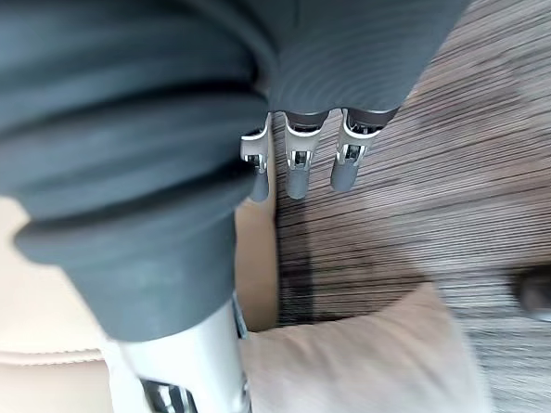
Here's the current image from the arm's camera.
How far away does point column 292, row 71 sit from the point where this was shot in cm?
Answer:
7.7
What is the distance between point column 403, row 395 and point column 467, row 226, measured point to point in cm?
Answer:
22.5
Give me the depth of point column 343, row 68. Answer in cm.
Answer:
7.9
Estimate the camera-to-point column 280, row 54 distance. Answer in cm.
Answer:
6.7
